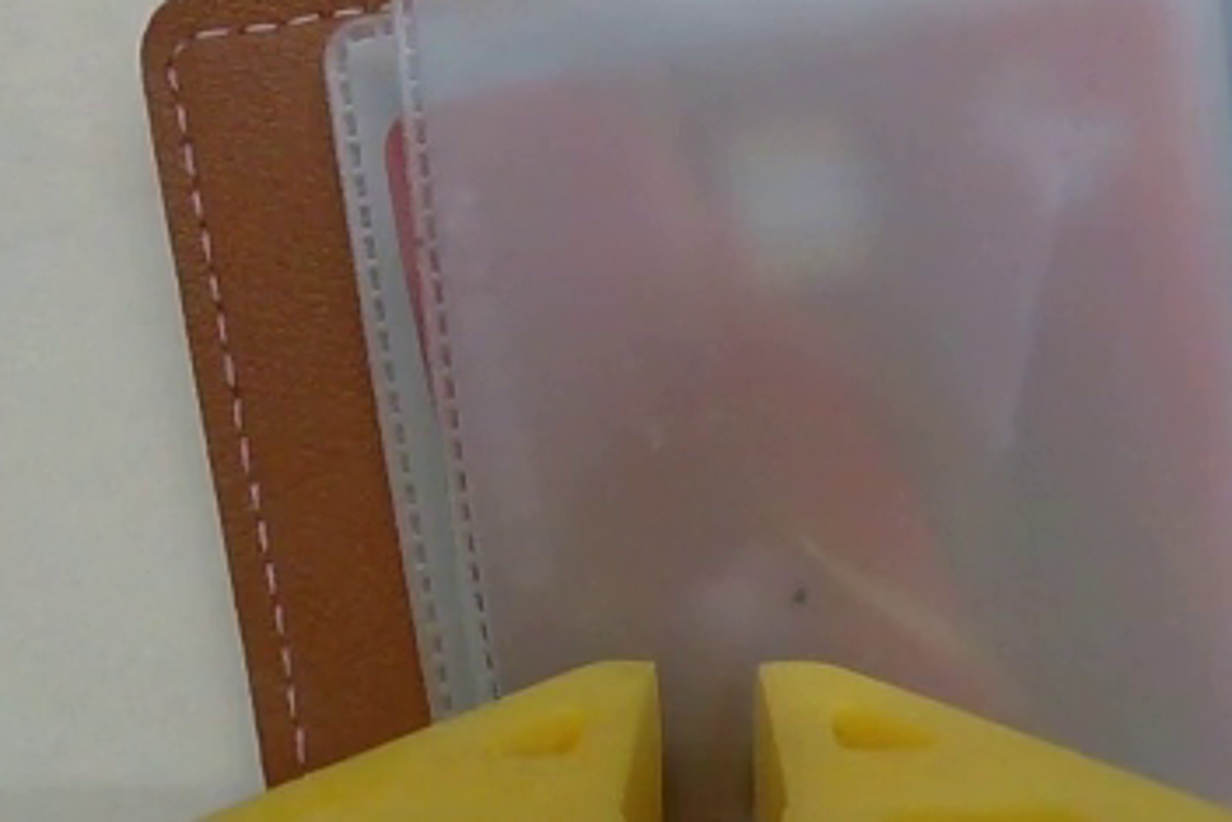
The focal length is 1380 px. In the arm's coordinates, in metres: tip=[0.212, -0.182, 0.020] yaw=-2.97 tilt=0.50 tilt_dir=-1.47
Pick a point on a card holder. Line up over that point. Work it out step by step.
Card holder: pixel (246, 397)
Going straight down, the gripper lands at: (707, 730)
Gap right in the image ≈ -0.033 m
Gap up in the image ≈ 0.023 m
Image right, in the arm's axes = (cos(yaw), sin(yaw)) = (cos(-2.97), sin(-2.97)) = (-0.985, -0.171)
Image up, in the arm's axes = (-sin(yaw), cos(yaw)) = (0.171, -0.985)
Move = gap right * image right + gap up * image up = -0.033 * (-0.985, -0.171) + 0.023 * (0.171, -0.985) = (0.036, -0.017) m
Goal = tip + move = (0.212, -0.182) + (0.036, -0.017) = (0.248, -0.199) m
Length of the move = sqrt(0.036^2 + (-0.017)^2) = 0.040 m
Already lined up (within 0.02 m)? 0.040 >= 0.02, so no
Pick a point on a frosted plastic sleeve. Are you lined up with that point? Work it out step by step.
Frosted plastic sleeve: pixel (824, 327)
Going straight down, the gripper lands at: (707, 730)
Gap right in the image ≈ 0.008 m
Gap up in the image ≈ 0.027 m
Image right, in the arm's axes = (cos(yaw), sin(yaw)) = (cos(-2.97), sin(-2.97)) = (-0.985, -0.171)
Image up, in the arm's axes = (-sin(yaw), cos(yaw)) = (0.171, -0.985)
Move = gap right * image right + gap up * image up = 0.008 * (-0.985, -0.171) + 0.027 * (0.171, -0.985) = (-0.003, -0.028) m
Goal = tip + move = (0.212, -0.182) + (-0.003, -0.028) = (0.209, -0.210) m
Length of the move = sqrt((-0.003)^2 + (-0.028)^2) = 0.028 m
Lined up (within 0.02 m)? 0.028 >= 0.02, so no
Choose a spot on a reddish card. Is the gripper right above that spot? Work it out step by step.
Reddish card: pixel (964, 222)
Going straight down, the gripper lands at: (707, 730)
Gap right in the image ≈ 0.017 m
Gap up in the image ≈ 0.034 m
Image right, in the arm's axes = (cos(yaw), sin(yaw)) = (cos(-2.97), sin(-2.97)) = (-0.985, -0.171)
Image up, in the arm's axes = (-sin(yaw), cos(yaw)) = (0.171, -0.985)
Move = gap right * image right + gap up * image up = 0.017 * (-0.985, -0.171) + 0.034 * (0.171, -0.985) = (-0.011, -0.036) m
Goal = tip + move = (0.212, -0.182) + (-0.011, -0.036) = (0.201, -0.218) m
Length of the move = sqrt((-0.011)^2 + (-0.036)^2) = 0.038 m
Lined up (within 0.02 m)? 0.038 >= 0.02, so no
